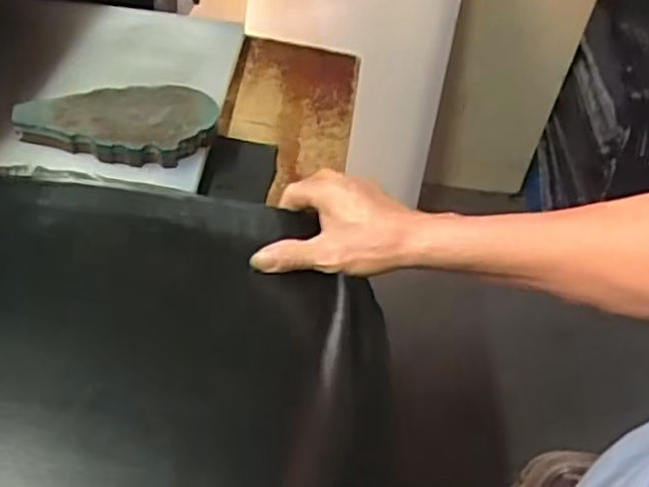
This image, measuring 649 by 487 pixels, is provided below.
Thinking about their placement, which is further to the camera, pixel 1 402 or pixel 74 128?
pixel 74 128

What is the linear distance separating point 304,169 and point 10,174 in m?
0.275

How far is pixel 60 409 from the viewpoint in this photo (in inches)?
16.83

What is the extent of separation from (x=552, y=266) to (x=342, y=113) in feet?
1.127

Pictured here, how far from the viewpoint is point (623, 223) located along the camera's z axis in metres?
0.494

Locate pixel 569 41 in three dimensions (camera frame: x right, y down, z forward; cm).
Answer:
(63.1, -52.1, 185.2)

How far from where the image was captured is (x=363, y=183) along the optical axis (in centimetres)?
55.6

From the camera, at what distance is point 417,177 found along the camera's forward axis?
2.055 metres

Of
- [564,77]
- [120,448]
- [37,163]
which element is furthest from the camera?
[564,77]

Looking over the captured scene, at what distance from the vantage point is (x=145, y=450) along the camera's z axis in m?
0.422

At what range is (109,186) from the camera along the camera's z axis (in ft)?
1.894

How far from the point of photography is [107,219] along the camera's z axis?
21.94 inches

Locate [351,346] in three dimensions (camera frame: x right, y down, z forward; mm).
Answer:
(28, 106, 726)

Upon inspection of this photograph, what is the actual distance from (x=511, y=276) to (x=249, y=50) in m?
0.456

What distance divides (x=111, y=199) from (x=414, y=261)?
24.9 centimetres

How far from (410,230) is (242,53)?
0.395 metres

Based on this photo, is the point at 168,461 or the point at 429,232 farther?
the point at 429,232

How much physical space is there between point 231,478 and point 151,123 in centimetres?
33.7

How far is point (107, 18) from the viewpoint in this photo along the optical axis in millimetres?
848

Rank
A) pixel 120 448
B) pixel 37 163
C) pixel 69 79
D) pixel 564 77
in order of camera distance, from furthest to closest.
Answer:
pixel 564 77 > pixel 69 79 > pixel 37 163 > pixel 120 448

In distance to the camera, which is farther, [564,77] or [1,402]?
[564,77]

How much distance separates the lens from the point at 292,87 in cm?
79.8

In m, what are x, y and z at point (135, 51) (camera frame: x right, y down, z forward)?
(-0.206, -0.208, 0.754)
